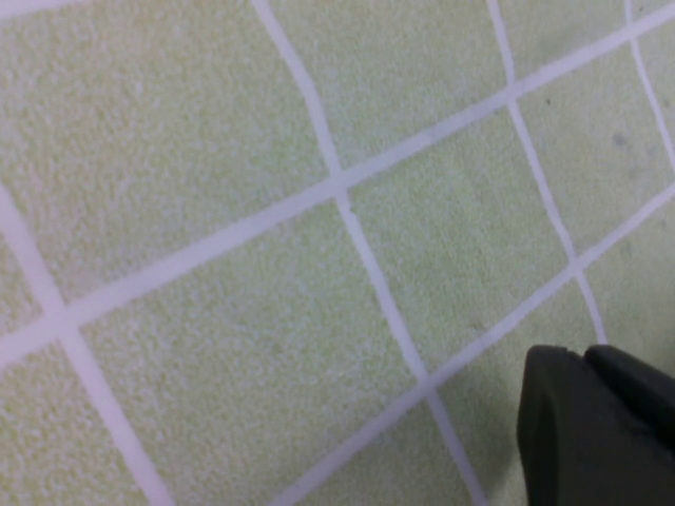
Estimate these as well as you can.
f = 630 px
Question: depth of point (x=488, y=480)
I need it in meters.
Answer: About 0.118m.

Question: depth of point (x=573, y=178)
I need it in meters.
Answer: About 0.136m.

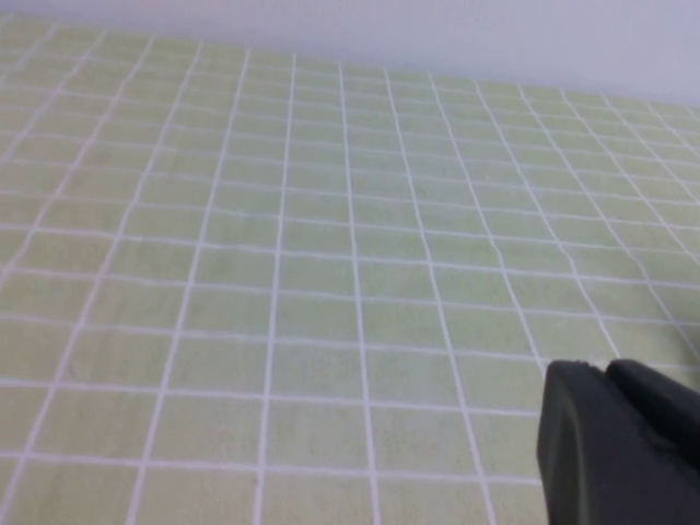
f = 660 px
Question: depth of point (x=675, y=289)
I need it in meters.
Answer: About 0.455m.

Question: depth of point (x=32, y=191)
I need it in meters.
Answer: About 0.468m.

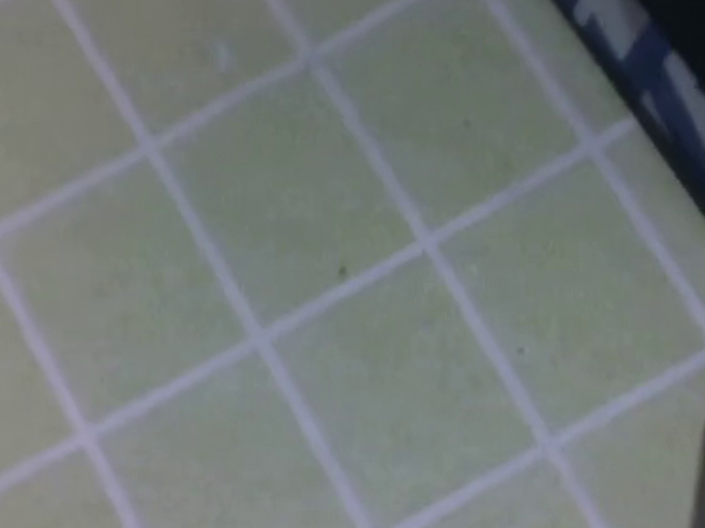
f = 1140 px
Question: depth of point (x=170, y=387)
I need it in meters.
Answer: About 0.231m.

Question: depth of point (x=621, y=91)
I need it in meters.
Answer: About 0.241m.

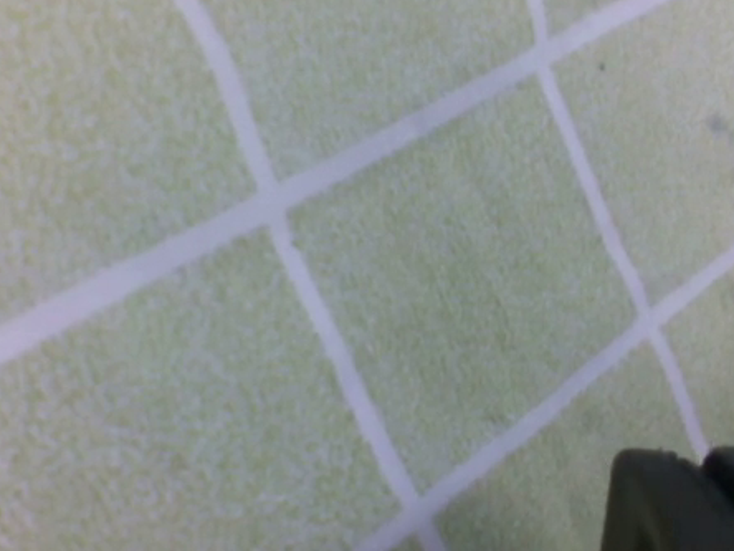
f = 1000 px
Question: depth of point (x=214, y=209)
I need it in meters.
Answer: About 0.102m.

Question: depth of point (x=566, y=260)
I need it in meters.
Answer: About 0.130m.

